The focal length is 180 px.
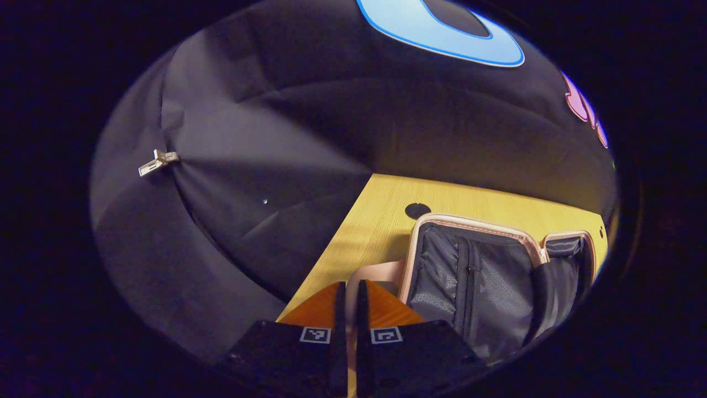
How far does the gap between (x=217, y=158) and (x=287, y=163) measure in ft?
0.590

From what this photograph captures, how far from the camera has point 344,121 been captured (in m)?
0.325

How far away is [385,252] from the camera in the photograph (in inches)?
10.21

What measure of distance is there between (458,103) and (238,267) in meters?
0.698

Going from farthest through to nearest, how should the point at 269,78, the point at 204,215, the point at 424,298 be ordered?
the point at 204,215 → the point at 269,78 → the point at 424,298

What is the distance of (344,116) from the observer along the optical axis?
0.313 m

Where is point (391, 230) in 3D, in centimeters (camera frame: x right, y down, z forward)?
(6.7, 5.6, 29.8)

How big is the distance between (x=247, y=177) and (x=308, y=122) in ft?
0.670

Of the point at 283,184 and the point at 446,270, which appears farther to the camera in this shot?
the point at 283,184

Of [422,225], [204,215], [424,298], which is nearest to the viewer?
[424,298]

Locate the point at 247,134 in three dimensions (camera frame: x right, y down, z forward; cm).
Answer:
(-24.0, -17.3, 32.2)

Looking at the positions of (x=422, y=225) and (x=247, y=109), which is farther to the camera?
(x=247, y=109)

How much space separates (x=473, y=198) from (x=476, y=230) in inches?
8.07

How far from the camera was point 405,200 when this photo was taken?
356 millimetres

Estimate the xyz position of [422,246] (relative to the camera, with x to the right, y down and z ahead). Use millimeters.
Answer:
(75, 55, 177)

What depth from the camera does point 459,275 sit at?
0.477ft

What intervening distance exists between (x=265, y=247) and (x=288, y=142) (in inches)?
12.26

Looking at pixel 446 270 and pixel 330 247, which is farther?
pixel 330 247

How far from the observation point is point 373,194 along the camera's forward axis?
1.259ft

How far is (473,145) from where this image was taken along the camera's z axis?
0.886 feet

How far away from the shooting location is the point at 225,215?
0.378 m

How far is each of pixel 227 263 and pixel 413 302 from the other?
510mm

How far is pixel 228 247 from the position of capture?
402 millimetres
